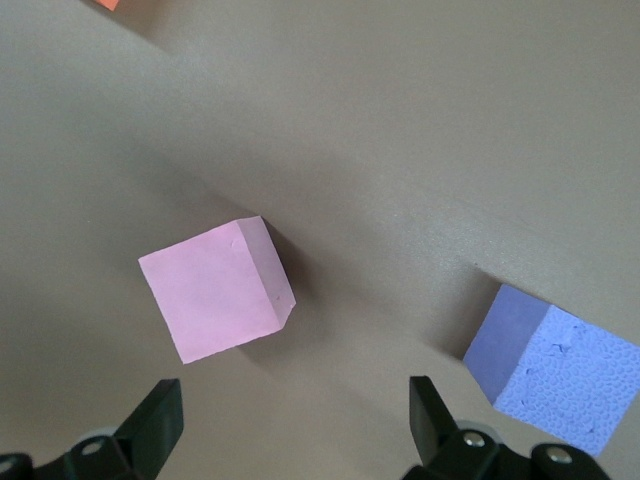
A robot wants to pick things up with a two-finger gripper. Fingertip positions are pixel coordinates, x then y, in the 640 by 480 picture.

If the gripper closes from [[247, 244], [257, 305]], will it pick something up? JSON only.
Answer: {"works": false, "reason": "too_narrow"}

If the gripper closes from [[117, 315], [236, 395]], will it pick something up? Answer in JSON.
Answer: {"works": false, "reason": "slips"}

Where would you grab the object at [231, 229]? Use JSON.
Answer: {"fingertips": [[201, 215], [263, 345]]}

